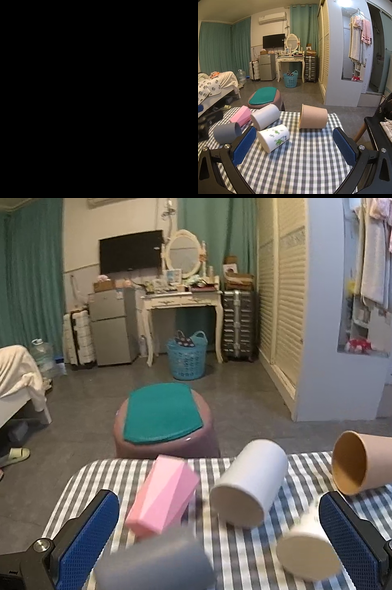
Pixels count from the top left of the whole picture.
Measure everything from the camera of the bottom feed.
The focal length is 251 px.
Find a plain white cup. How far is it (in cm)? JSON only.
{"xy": [248, 481], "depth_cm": 26.1}
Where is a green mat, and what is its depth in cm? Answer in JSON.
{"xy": [164, 420], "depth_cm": 58.6}
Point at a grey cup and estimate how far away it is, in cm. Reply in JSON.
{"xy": [154, 570], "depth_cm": 17.5}
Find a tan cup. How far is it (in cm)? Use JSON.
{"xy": [369, 463], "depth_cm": 26.7}
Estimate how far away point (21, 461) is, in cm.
110.7
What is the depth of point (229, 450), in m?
1.255
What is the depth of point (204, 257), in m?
2.138
